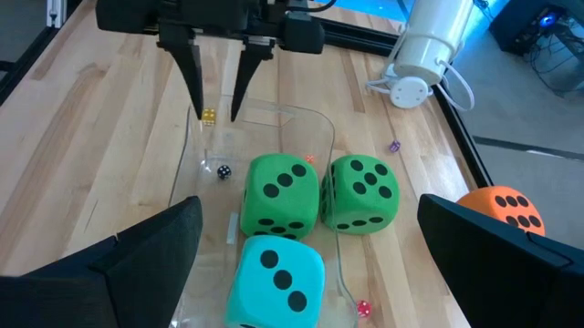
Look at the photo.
[request] What's the sideways correction so the jaws line up with the small black die near x=224, y=171 (cm)?
[reply] Approximately 9.7 centimeters left.
[request] How long is a straight line from the fingertips to the tiny yellow die near x=207, y=118 (cm)?
[reply] Estimated at 21.2 centimeters.
[request] How far do I shift left or right to line up with the teal die near x=275, y=301 (cm)?
[reply] 2.3 centimeters left to line up with the teal die near x=275, y=301.
[request] How distant is the green die near x=366, y=190 from the gripper fingertips (cm)?
[reply] Looks like 25.1 centimeters.
[request] What forward distance along the gripper's pointing direction separates the fingertips from the teal die near x=275, y=301 (cm)?
[reply] 9.8 centimeters along the approach axis.
